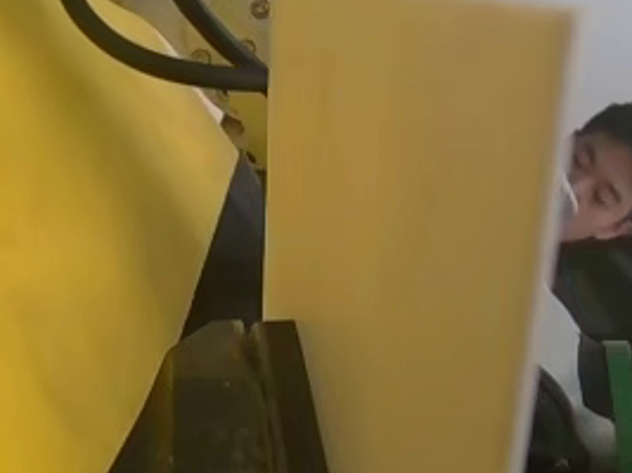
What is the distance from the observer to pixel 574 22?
50mm

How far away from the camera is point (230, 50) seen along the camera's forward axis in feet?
0.89

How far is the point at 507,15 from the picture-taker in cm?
5.4

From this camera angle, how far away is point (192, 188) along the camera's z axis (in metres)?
0.39

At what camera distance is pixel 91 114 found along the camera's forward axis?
12.94 inches

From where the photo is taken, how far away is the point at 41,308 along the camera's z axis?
0.779 ft
